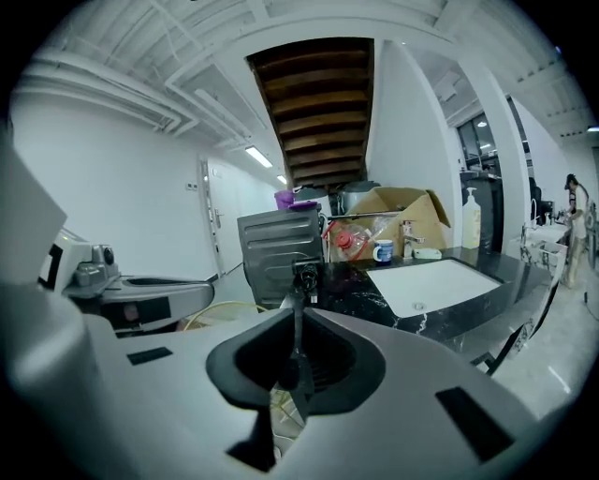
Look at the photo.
The camera's distance to the spot at (247,120) comes out to 1.70 m.
The depth of the hair dryer at (304,275) is 0.47 m.
The camera sees the spot at (404,287) at a depth of 0.36 m.
The spot at (220,228) is farther from the camera than the spot at (351,132) by 0.68 m.
Out of the spot at (337,183) and the spot at (248,267), closest to the camera is the spot at (248,267).
